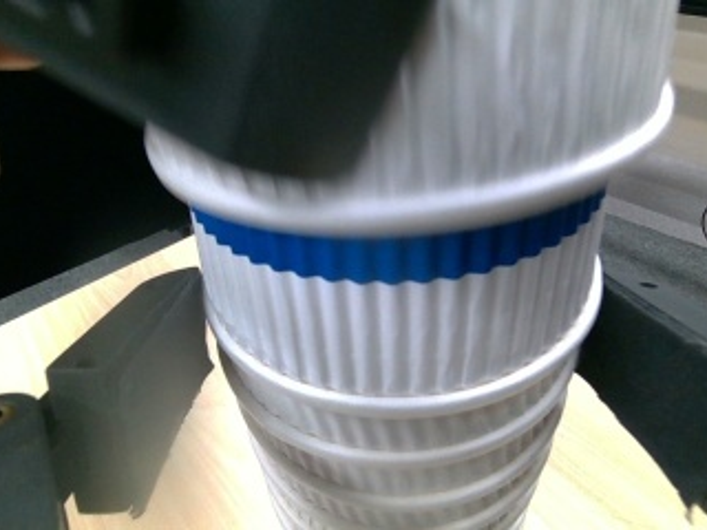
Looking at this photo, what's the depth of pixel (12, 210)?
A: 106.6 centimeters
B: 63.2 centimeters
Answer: A
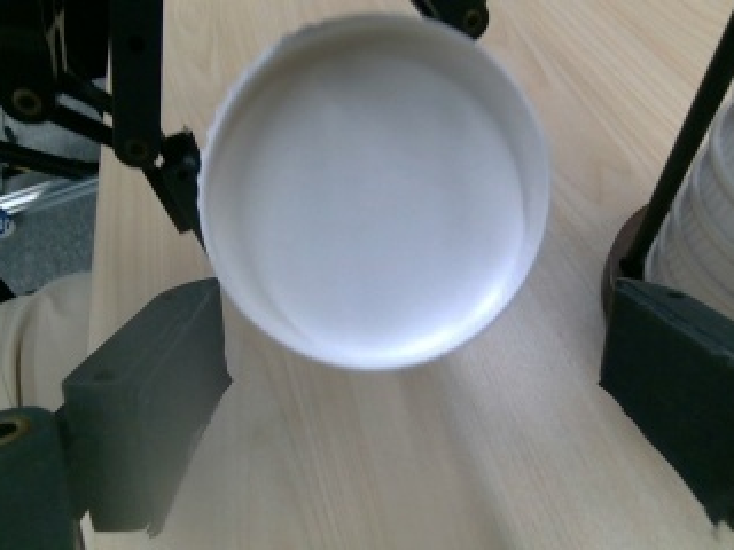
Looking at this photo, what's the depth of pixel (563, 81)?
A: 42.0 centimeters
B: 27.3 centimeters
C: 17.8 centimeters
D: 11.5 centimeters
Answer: B
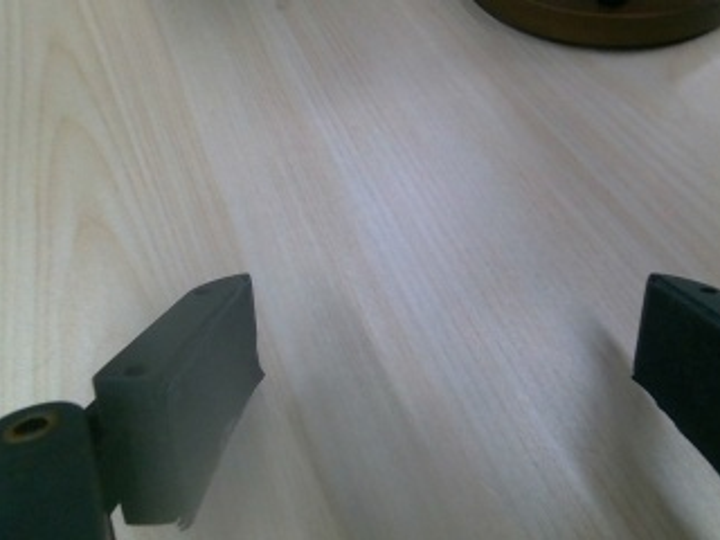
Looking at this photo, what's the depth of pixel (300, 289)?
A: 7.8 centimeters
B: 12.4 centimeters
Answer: B
